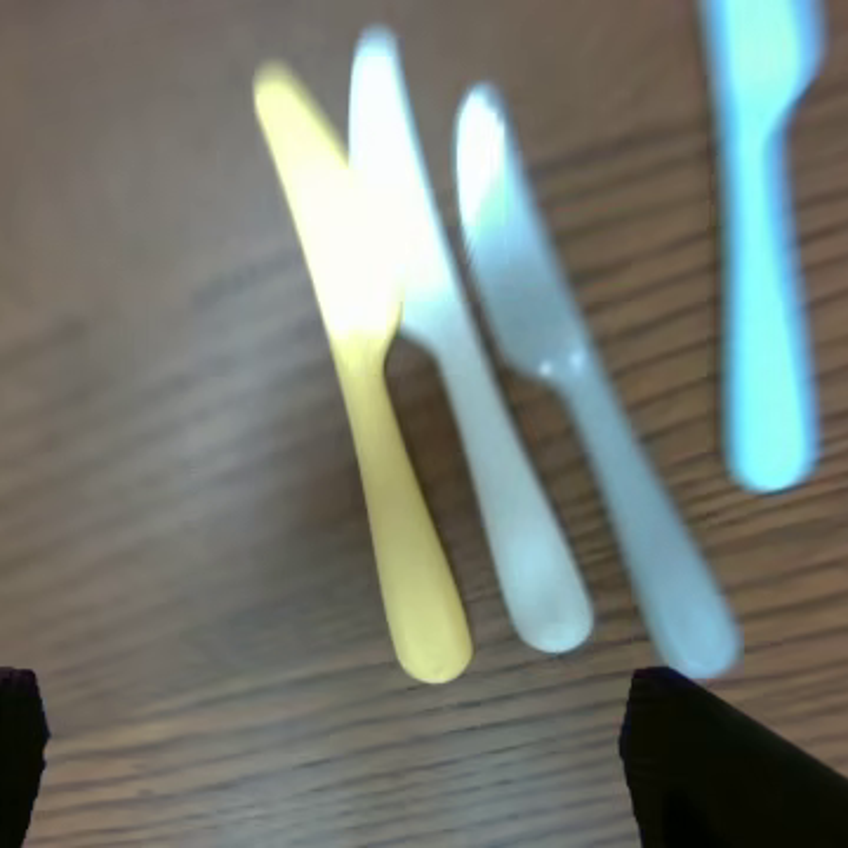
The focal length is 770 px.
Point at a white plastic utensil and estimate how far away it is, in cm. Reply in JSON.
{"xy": [542, 333], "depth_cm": 21.0}
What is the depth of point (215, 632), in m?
0.23
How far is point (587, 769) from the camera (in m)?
0.23
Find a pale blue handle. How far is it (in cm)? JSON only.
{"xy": [771, 378], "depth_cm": 20.3}
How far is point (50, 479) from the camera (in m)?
0.23
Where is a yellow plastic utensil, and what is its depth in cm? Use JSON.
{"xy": [359, 293], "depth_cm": 21.2}
